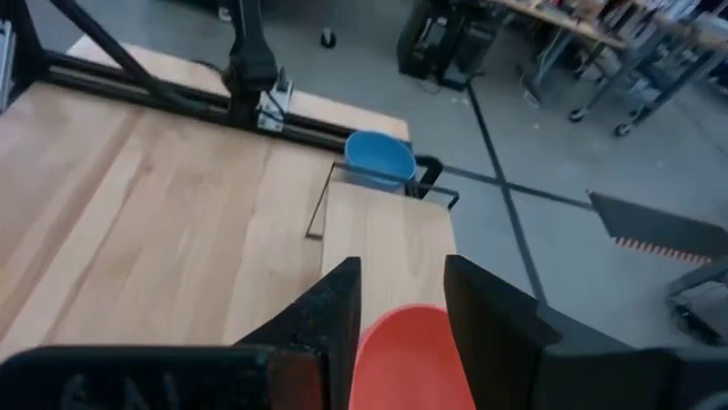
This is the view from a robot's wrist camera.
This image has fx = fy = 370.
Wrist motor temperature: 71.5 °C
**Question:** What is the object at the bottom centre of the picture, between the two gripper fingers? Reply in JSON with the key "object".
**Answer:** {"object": "red bowl or cup"}

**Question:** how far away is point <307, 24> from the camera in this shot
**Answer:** 10 ft.

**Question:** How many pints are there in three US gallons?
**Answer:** 24 US pints

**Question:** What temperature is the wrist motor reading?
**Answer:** The wrist motor is reading 71.5 °C.

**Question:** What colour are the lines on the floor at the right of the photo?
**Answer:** The lines on the floor are black.

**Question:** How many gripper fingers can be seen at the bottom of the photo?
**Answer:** Two fingers

